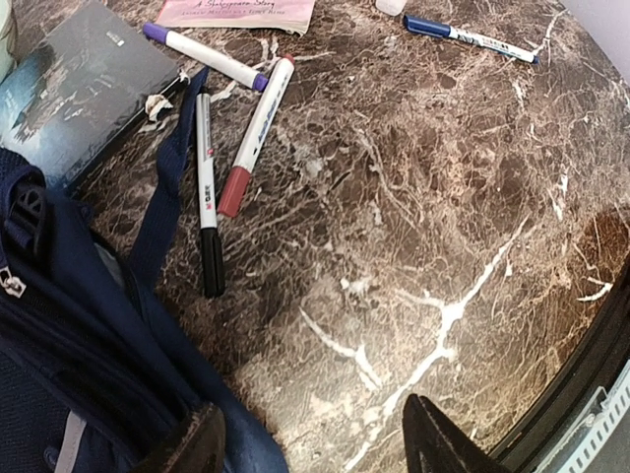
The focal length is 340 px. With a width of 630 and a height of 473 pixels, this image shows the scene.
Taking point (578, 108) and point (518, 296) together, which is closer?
point (518, 296)

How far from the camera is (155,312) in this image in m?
0.166

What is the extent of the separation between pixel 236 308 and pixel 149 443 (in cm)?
9.5

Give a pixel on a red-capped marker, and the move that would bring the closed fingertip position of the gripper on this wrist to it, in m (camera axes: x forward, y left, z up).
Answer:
(254,133), offset (0.114, 0.036, 0.120)

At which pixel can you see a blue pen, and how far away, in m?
(468, 34), 0.236 m

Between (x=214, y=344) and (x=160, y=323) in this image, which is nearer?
(x=160, y=323)

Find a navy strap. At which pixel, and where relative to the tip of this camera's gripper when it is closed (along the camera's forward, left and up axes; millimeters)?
(167, 187), offset (108, 90, 85)

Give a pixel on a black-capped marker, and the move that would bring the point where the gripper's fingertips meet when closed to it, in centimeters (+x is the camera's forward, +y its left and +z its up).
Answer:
(205, 198), offset (10.5, 6.4, 7.8)

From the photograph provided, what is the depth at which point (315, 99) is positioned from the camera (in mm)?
223

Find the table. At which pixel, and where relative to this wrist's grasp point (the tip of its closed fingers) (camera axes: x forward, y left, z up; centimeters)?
(413, 245), offset (12.0, -6.7, 4.9)

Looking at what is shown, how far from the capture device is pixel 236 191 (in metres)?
0.201

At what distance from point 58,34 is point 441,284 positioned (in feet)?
1.189

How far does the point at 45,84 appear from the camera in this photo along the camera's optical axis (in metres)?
0.189

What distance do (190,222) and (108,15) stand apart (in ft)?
0.634

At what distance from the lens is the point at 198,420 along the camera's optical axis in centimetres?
7.6

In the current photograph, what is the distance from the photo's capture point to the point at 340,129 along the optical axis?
221mm

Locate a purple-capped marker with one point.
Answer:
(202, 54)

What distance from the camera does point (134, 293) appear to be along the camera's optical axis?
0.163 meters

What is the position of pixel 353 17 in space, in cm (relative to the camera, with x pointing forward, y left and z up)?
(23.9, -3.9, 18.3)

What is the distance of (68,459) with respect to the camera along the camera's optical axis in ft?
0.350

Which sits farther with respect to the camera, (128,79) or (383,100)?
(383,100)

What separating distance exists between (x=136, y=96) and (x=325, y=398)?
0.757 feet

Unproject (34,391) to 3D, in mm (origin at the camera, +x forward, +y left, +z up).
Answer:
(109, 125, -71)
